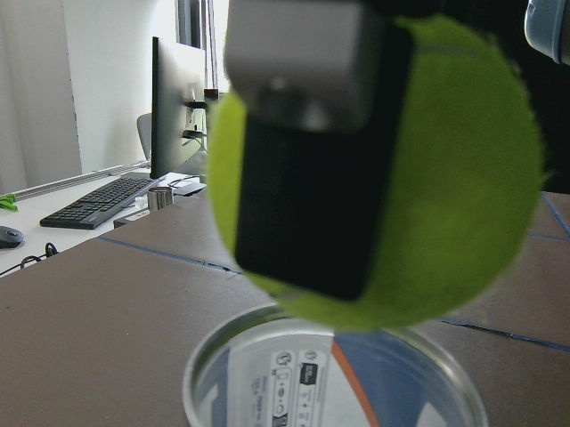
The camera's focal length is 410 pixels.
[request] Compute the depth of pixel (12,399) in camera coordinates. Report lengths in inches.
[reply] 15 inches
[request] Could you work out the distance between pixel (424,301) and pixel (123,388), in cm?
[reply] 38 centimeters
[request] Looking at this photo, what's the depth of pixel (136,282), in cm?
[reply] 58 centimeters
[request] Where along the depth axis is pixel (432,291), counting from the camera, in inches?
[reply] 4 inches
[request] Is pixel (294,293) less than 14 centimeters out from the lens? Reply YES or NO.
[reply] YES
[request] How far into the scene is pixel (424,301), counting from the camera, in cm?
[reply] 9 centimeters
